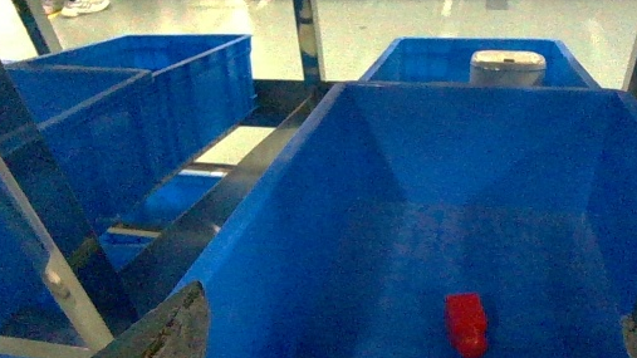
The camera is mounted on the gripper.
The forward distance from the fingertips along the tool axis to the red block at (468, 324) is 25.3 cm.
To point right at the red block at (468, 324), I need to shift 7.3 cm right and 26.4 cm down.
